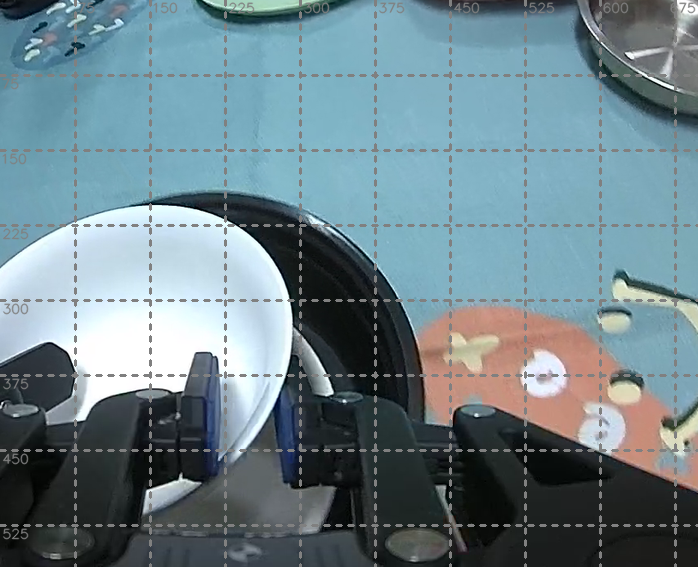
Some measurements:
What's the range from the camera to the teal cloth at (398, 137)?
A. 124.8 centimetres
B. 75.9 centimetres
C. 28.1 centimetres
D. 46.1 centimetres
C. 28.1 centimetres
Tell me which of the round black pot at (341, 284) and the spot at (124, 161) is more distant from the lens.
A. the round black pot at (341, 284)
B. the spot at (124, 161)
B. the spot at (124, 161)
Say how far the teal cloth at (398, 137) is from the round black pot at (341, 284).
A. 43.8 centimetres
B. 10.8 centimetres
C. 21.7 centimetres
B. 10.8 centimetres
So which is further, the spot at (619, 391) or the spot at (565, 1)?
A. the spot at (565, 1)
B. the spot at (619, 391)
A. the spot at (565, 1)
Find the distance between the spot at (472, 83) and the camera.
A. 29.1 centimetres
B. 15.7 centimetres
A. 29.1 centimetres
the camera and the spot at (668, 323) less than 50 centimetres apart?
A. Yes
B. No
A. Yes
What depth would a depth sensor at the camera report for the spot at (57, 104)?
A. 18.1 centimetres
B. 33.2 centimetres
B. 33.2 centimetres
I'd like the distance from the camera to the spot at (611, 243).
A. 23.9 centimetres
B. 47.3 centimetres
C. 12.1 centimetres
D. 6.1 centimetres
A. 23.9 centimetres
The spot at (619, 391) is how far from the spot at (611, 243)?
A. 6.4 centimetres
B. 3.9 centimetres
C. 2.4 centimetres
A. 6.4 centimetres
